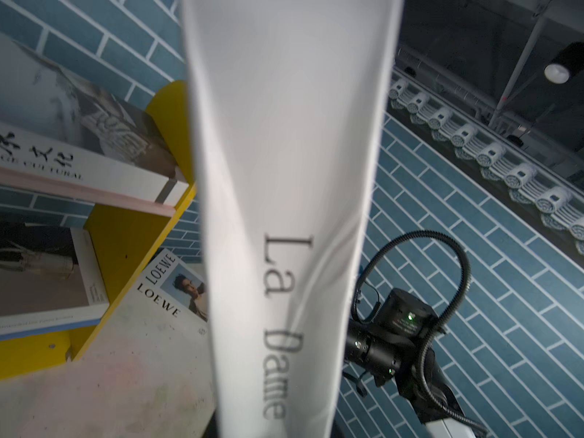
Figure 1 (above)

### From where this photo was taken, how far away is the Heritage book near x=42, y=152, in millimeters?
roughly 205mm

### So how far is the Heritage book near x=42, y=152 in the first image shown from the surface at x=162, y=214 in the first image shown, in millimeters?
roughly 142mm

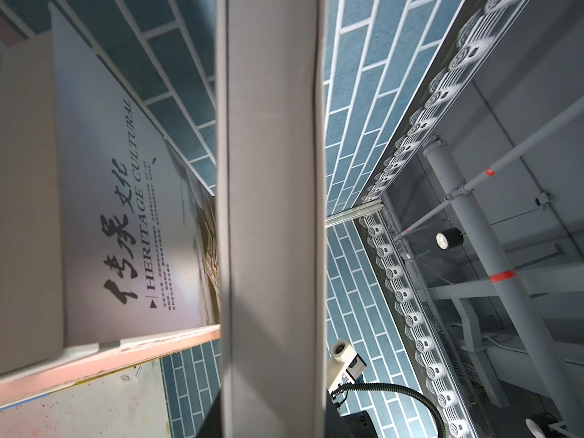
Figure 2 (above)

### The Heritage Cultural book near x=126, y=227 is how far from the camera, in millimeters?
roughly 133mm

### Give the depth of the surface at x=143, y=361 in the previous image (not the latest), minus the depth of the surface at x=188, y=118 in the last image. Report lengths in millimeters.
204mm

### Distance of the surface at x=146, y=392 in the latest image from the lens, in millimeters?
roughly 684mm

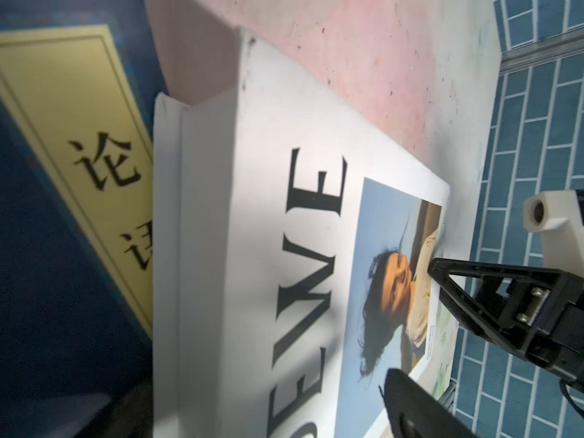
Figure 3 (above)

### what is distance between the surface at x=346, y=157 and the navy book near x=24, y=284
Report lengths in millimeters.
roughly 108mm

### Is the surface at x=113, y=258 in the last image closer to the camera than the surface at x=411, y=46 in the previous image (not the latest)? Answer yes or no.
yes

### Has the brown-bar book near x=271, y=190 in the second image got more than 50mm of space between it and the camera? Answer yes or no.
yes

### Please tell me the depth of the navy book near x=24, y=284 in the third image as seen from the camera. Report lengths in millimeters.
roughly 58mm

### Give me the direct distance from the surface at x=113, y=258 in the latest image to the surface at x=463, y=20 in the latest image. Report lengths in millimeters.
roughly 493mm

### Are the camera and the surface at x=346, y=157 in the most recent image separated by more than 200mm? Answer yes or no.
no

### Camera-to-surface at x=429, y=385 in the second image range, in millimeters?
roughly 807mm

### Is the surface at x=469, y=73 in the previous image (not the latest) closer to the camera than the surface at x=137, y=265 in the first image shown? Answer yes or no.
no

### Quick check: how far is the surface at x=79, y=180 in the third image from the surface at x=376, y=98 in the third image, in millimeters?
roughly 216mm

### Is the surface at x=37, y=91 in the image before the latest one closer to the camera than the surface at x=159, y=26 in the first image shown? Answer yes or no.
yes

